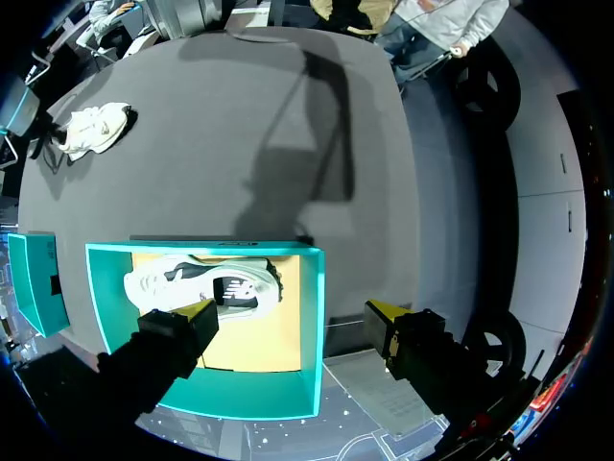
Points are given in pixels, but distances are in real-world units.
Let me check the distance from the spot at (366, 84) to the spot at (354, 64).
Somewhere around 75 millimeters.
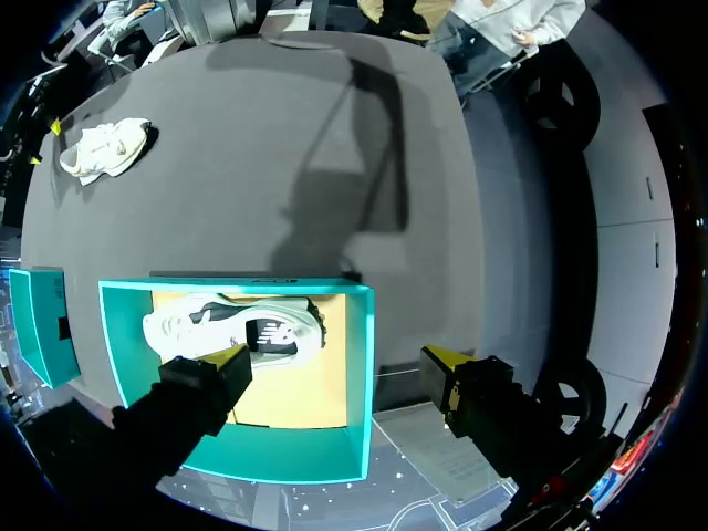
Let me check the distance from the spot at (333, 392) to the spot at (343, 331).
Somewhere around 115 millimeters.
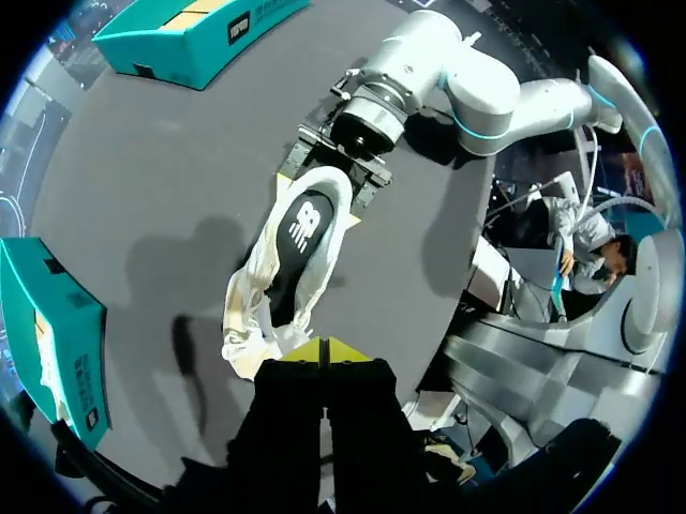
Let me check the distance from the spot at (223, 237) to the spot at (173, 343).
Somewhere around 191 millimeters.
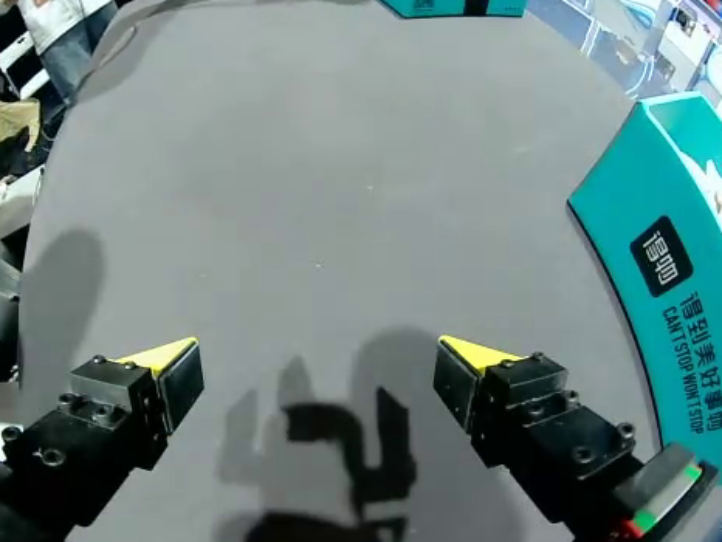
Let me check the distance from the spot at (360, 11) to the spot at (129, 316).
Somewhere around 570 millimeters.
